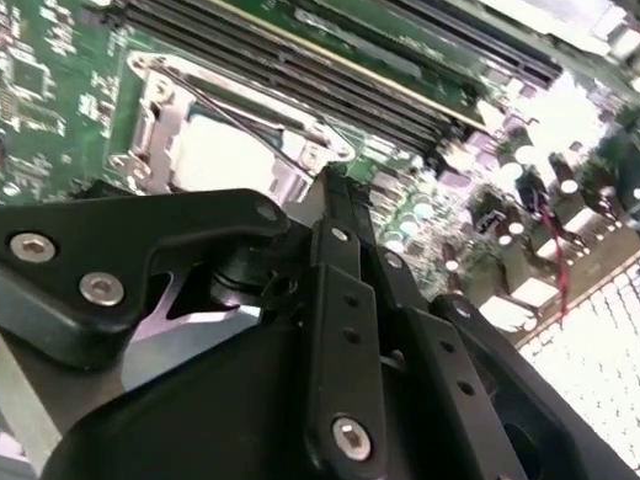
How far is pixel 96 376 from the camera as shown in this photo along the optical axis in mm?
71

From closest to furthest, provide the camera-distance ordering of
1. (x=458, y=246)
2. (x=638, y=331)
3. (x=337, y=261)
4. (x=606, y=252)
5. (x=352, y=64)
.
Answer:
(x=337, y=261) < (x=352, y=64) < (x=638, y=331) < (x=606, y=252) < (x=458, y=246)

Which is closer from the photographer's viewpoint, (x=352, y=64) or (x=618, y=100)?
(x=352, y=64)

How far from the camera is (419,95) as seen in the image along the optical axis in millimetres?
161

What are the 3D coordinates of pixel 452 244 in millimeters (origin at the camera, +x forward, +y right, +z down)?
(247, 66, 2)

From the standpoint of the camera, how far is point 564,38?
110mm

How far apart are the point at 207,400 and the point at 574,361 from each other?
0.188 m

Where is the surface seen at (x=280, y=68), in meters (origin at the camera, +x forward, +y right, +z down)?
(0.192, -0.016, -0.068)

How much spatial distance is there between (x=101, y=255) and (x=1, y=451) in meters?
0.169

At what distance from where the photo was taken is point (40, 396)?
2.52 inches

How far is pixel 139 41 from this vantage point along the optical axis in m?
0.190

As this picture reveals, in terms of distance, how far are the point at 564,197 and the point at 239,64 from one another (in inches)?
6.01

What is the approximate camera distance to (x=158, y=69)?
0.194 metres

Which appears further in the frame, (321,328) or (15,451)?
(15,451)

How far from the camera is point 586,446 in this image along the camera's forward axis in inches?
3.50

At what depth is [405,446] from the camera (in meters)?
0.076

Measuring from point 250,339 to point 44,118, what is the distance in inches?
7.65

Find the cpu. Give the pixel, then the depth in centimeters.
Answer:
(223, 150), 21.3 centimeters
